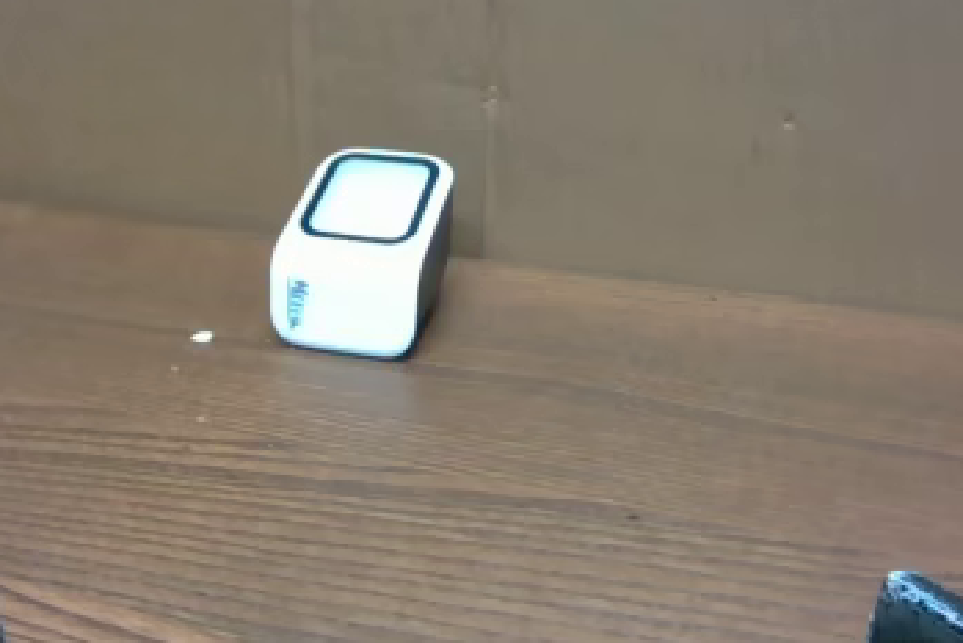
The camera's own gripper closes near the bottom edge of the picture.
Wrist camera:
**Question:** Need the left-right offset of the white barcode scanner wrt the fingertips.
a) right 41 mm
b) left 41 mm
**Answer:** b

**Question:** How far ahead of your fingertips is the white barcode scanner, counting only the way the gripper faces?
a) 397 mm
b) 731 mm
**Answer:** a

